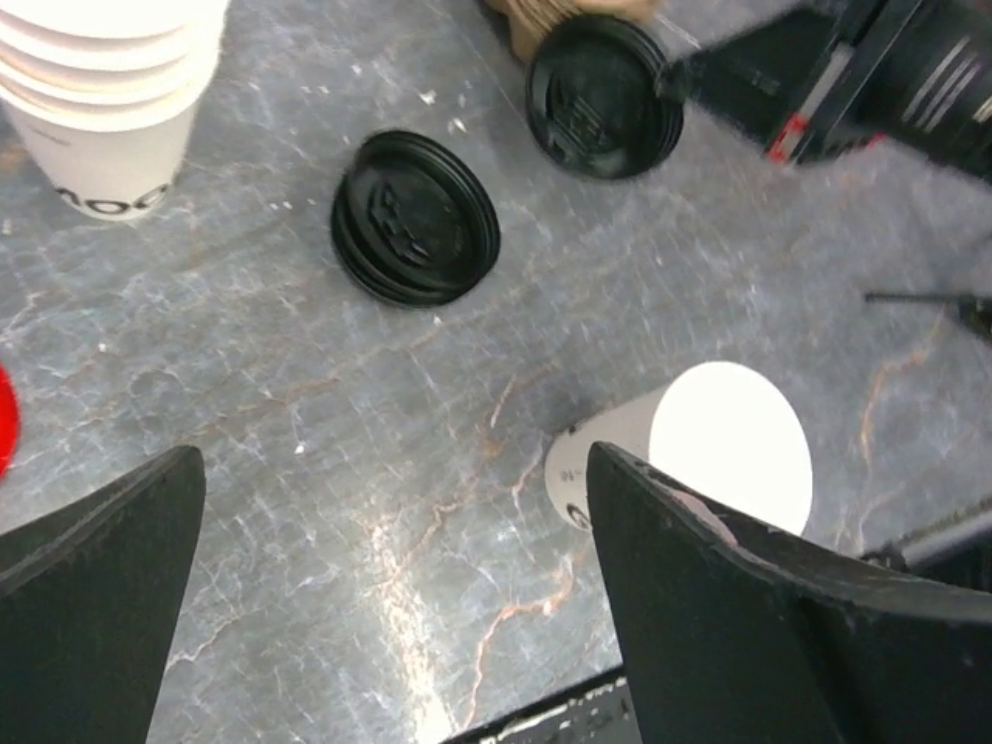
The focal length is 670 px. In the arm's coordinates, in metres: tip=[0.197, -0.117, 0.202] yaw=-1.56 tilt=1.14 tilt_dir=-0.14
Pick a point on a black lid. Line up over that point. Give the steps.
Black lid: pixel (602, 123)
Going straight down, the gripper lands at: (272, 500)
Gap right in the image ≈ 0.159 m
Gap up in the image ≈ 0.197 m
Image right, in the arm's axes = (cos(yaw), sin(yaw)) = (cos(-1.56), sin(-1.56)) = (0.011, -1.000)
Image up, in the arm's axes = (-sin(yaw), cos(yaw)) = (1.000, 0.011)
Move = gap right · image right + gap up · image up = 0.159 · (0.011, -1.000) + 0.197 · (1.000, 0.011) = (0.199, -0.157) m
Target = tip + move = (0.197, -0.117) + (0.199, -0.157) = (0.396, -0.274) m
Length of the move = √(0.199² + (-0.157)²) = 0.253 m
Lined up to begin with (within 0.02 m)? 0.253 ≥ 0.02, so no
